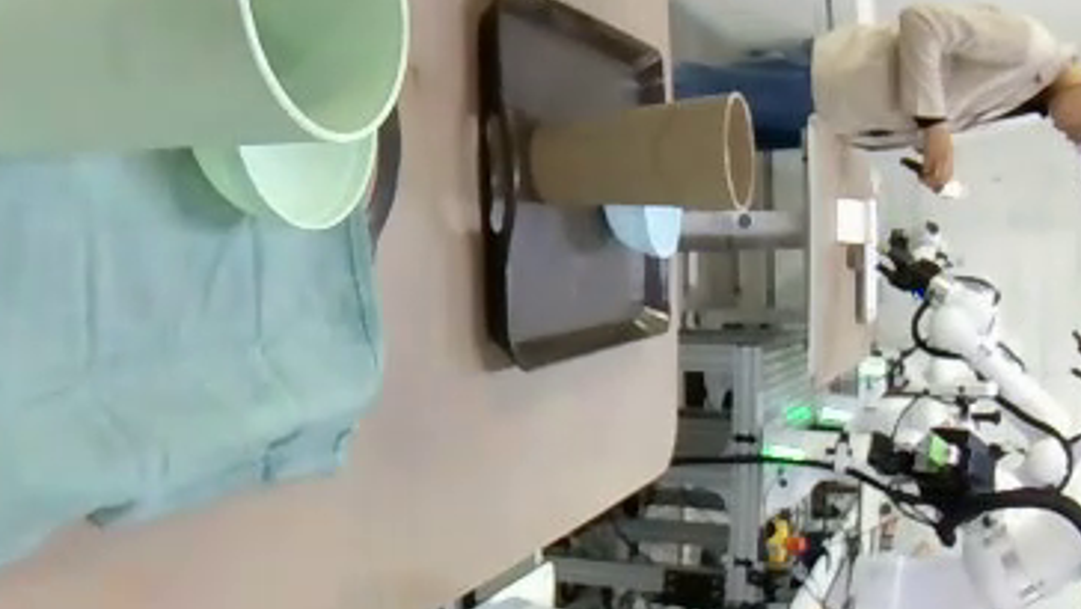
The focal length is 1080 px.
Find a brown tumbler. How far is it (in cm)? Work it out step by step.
Location: (684, 155)
Opposite edges: (642, 108), (642, 203)
Span in the image = 203 - 108 = 95 px
Physical span ≈ 7.0 cm
Depth = focal length * physical span / span in the image = 1080 * 7.0 / 95 = 79.6 cm
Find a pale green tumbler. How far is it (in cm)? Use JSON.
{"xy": [242, 16], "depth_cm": 27.4}
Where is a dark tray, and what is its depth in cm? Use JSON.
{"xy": [571, 295], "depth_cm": 89.5}
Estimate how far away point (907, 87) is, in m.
2.116
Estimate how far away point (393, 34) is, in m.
0.342
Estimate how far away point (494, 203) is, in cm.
75.7
